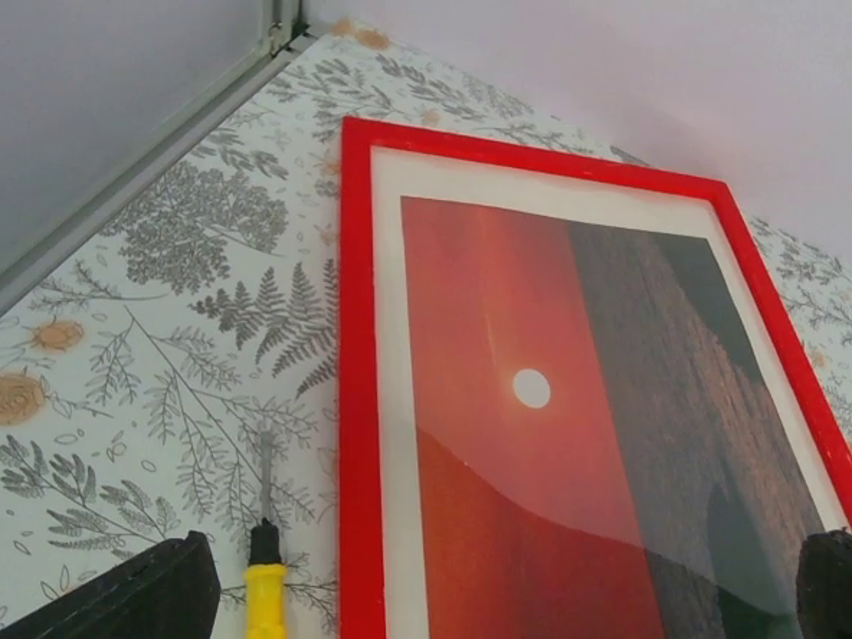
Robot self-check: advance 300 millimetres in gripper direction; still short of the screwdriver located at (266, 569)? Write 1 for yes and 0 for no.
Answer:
0
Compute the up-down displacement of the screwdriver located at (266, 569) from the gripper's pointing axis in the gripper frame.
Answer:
Down: 134 millimetres.
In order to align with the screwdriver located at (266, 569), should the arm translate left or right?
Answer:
Left.
